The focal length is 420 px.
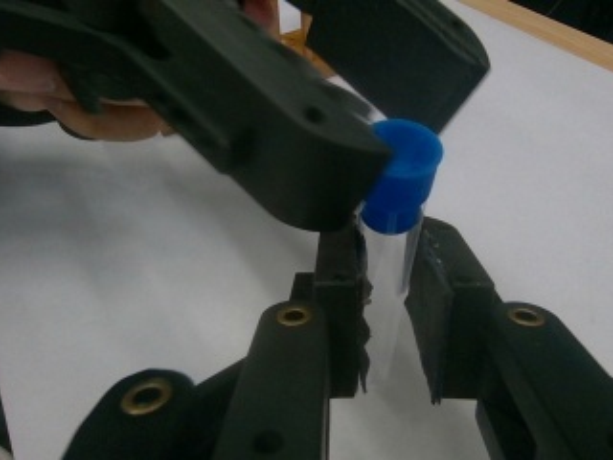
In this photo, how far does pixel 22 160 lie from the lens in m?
0.314

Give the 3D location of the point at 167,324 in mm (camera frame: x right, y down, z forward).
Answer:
(-71, 49, 221)

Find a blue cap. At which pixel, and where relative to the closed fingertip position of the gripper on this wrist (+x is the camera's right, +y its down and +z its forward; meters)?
(401, 173), offset (-0.004, -0.015, -0.048)

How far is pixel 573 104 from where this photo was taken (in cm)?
32.7

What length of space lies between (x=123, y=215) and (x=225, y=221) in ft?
0.213

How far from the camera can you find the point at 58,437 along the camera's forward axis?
18.9 cm

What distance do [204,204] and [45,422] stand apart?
0.458ft

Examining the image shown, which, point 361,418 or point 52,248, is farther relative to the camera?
point 52,248

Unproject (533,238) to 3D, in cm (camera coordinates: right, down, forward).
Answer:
(13.8, 0.5, 24.1)

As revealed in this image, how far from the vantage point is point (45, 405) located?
199 millimetres

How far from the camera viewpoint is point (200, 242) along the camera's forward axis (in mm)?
255

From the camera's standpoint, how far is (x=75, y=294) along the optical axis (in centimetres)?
23.7

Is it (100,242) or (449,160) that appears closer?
(100,242)

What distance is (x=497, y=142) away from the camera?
300 millimetres

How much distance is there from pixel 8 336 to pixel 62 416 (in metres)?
0.058

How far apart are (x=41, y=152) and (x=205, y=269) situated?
6.85 inches

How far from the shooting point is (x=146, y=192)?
0.285m
